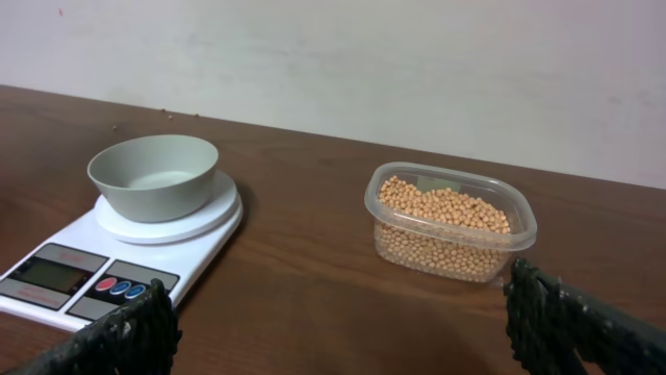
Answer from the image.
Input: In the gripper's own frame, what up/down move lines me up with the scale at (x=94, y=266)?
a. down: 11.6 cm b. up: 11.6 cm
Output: a. down: 11.6 cm
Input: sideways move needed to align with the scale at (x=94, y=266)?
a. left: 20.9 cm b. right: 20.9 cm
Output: a. left: 20.9 cm
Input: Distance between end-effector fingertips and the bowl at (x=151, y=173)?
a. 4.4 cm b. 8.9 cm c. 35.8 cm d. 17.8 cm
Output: c. 35.8 cm
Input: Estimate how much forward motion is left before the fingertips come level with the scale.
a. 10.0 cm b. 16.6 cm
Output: b. 16.6 cm
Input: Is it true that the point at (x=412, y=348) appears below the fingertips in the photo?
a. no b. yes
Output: b. yes
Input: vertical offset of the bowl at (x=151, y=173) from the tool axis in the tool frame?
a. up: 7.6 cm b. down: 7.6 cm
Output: b. down: 7.6 cm
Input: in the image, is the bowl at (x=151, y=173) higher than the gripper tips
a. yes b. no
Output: a. yes
